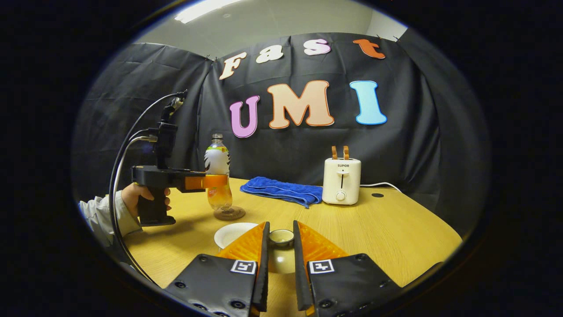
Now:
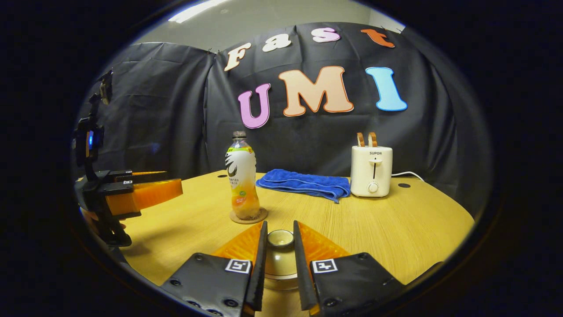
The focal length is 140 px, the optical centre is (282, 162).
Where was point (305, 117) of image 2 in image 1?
[289, 129]
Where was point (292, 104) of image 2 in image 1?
[277, 117]
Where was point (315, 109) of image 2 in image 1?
[298, 122]
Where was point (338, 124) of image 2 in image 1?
[319, 137]
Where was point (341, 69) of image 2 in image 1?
[326, 84]
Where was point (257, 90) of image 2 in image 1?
[247, 101]
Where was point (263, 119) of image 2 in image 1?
[251, 129]
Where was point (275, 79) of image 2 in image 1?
[264, 91]
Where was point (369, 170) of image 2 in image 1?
[337, 180]
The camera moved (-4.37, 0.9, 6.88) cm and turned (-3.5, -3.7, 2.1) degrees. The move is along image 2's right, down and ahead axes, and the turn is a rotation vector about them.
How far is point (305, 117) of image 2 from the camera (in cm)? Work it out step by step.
Same point in image 1: (289, 129)
Lens distortion: too large to triangulate
Estimated depth ≈ 72.8 cm
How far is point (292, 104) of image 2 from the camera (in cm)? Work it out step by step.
Same point in image 1: (277, 117)
Lens distortion: too large to triangulate
Estimated depth ≈ 73.6 cm
